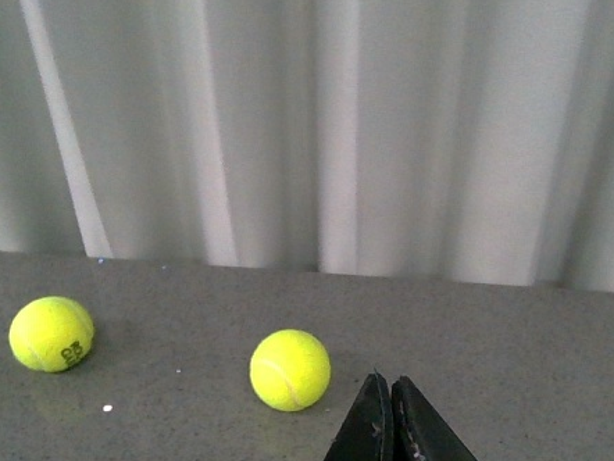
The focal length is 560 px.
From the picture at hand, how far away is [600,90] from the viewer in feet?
1.809

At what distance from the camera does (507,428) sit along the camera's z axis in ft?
1.477

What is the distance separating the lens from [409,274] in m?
0.684

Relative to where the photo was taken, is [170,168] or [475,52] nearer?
[475,52]

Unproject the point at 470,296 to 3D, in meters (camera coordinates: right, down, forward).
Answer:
(0.190, 0.077, 0.632)

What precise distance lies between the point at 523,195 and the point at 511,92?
0.112 metres

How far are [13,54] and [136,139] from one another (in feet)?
0.484

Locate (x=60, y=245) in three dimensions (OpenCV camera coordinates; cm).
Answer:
(-32.2, 2.0, 73.6)

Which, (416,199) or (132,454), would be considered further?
(416,199)

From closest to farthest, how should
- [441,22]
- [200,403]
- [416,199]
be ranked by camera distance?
[200,403] → [441,22] → [416,199]

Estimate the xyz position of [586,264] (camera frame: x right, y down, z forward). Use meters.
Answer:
(0.336, 0.041, 0.645)

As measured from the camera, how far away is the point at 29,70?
0.603 metres

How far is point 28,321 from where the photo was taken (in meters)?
0.498

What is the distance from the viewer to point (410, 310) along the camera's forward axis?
60.8 cm

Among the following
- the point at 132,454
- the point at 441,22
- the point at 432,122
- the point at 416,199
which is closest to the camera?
the point at 132,454

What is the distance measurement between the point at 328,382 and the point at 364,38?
12.52 inches

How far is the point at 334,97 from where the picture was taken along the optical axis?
0.568 meters

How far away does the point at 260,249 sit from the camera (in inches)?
27.12

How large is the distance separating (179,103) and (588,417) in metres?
0.507

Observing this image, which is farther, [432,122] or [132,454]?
[432,122]

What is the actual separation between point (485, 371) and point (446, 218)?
0.647 feet

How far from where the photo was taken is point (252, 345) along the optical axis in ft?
1.824

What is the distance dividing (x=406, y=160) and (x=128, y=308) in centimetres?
34.7
